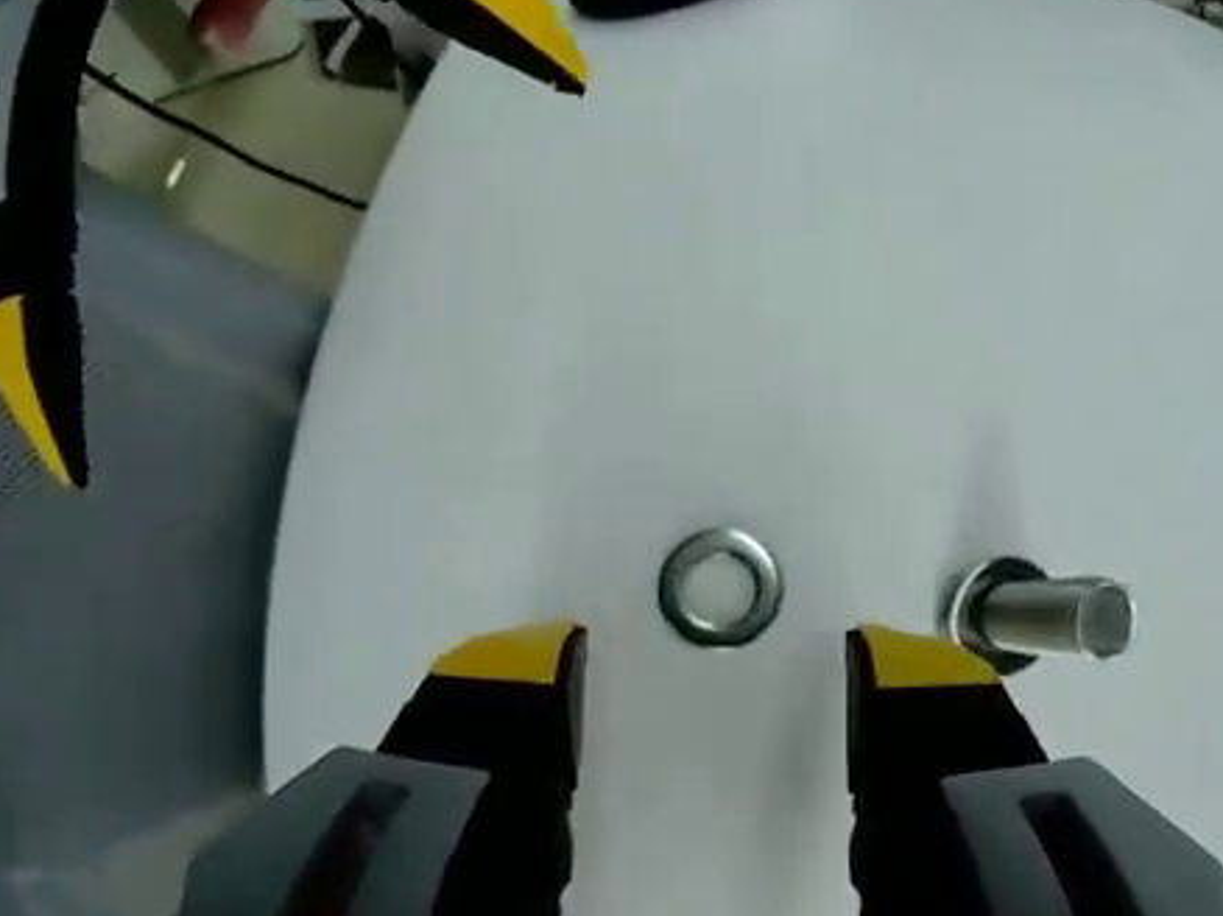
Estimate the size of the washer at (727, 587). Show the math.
Actual size ≈ 3.5 cm
Opposite edges: (660, 587), (783, 587)
Size in the image = 783 - 660 = 123 px
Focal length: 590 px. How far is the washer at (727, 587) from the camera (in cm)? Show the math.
Distance = focal length * actual size / size in the image = 590 * 3.5 / 123 = 16.8 cm
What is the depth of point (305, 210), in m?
1.088
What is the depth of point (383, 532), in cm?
17.6
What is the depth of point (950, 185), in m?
0.202
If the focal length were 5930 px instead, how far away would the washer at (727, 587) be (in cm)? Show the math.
Distance = focal length * actual size / size in the image = 5930 * 3.5 / 123 = 168.7 cm
